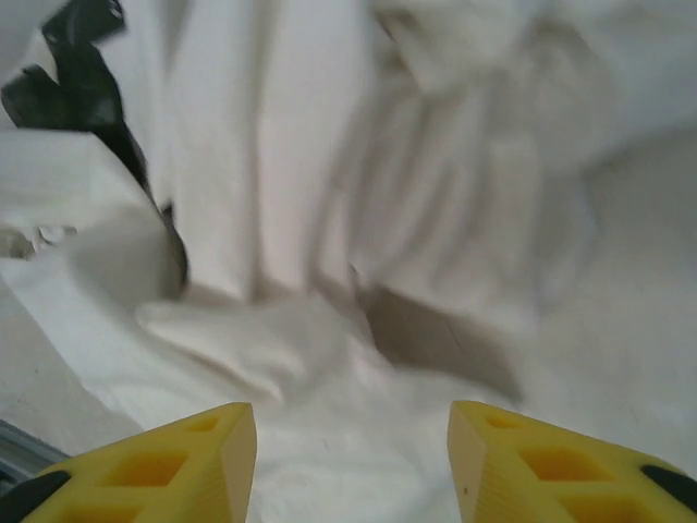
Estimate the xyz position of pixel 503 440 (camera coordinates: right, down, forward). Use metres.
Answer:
(0.027, 0.030, 0.071)

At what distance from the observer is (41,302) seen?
16.0 cm

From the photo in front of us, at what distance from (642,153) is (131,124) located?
219 millimetres

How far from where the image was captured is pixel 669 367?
15.4 cm

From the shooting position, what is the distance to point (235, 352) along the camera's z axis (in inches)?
5.67

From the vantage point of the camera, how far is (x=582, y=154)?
0.16 m

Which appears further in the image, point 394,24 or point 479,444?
point 394,24

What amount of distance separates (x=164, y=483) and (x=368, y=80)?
11.3 centimetres

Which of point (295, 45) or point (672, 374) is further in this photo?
point (672, 374)

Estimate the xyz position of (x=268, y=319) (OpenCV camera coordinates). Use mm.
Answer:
(-26, 20, 149)

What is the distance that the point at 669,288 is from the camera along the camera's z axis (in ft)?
0.50

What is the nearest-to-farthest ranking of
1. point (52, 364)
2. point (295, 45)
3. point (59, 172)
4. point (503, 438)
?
point (503, 438) < point (295, 45) < point (59, 172) < point (52, 364)

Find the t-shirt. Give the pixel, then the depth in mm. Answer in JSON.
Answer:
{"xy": [457, 207], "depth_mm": 171}

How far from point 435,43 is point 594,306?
116 mm

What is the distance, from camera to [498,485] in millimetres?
64

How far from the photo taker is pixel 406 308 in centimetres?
19.4

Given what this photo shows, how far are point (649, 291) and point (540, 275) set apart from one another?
0.04 metres

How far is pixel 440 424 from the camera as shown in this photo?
6.78 inches
